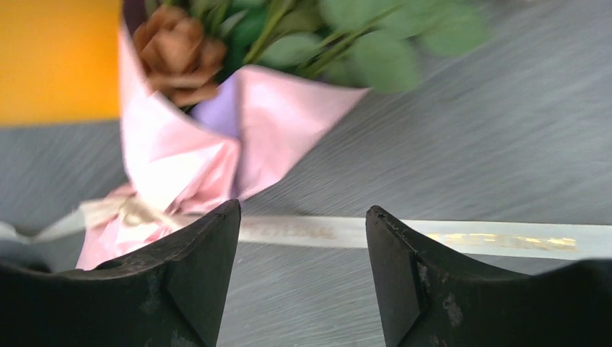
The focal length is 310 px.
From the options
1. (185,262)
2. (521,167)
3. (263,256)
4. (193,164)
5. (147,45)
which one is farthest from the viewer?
(263,256)

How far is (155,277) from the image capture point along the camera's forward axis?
6.8 centimetres

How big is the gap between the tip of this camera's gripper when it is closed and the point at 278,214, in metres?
0.134

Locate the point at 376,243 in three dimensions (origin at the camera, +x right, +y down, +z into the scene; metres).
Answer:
(0.028, 0.028, 0.128)

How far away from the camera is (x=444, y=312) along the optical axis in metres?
0.066

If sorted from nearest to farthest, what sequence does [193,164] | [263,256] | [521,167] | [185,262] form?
[185,262] → [521,167] → [193,164] → [263,256]

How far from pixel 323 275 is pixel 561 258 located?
17.4 centimetres

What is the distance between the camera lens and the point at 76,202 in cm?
39.7

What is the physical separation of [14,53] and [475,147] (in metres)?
0.290

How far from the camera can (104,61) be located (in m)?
0.227

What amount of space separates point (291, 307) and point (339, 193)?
5.18 inches

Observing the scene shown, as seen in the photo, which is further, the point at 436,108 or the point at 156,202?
the point at 156,202

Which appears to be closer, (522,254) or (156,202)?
(522,254)

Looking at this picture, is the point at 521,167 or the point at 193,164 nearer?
the point at 521,167

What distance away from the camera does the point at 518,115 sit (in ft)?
0.629

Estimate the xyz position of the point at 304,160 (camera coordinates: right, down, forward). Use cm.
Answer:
(-0.2, -1.2, 25.6)

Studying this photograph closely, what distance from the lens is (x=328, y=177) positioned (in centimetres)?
25.2

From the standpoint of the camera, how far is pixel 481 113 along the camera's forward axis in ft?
0.654

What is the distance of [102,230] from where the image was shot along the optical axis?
0.281 m

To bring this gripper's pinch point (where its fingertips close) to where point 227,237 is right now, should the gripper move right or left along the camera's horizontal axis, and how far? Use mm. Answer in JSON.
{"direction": "left", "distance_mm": 30}

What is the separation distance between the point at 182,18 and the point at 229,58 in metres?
0.033

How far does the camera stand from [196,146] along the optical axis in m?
0.215

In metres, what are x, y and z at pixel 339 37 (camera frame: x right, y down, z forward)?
(0.018, -0.079, 0.179)

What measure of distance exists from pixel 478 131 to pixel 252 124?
0.486 feet

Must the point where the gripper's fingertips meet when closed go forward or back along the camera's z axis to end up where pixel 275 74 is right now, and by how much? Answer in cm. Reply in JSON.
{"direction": "forward", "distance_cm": 2.8}

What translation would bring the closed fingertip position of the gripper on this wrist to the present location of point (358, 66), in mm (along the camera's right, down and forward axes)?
(33, -80, 33)
